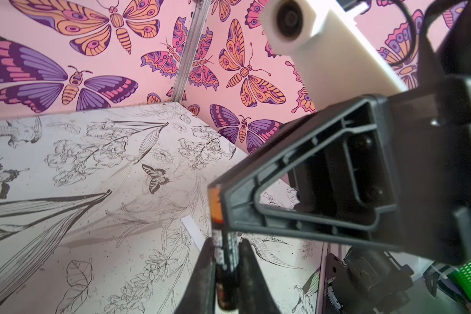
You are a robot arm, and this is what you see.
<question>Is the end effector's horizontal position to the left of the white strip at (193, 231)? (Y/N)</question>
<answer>N</answer>
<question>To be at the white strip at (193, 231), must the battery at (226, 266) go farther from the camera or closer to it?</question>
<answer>farther</answer>
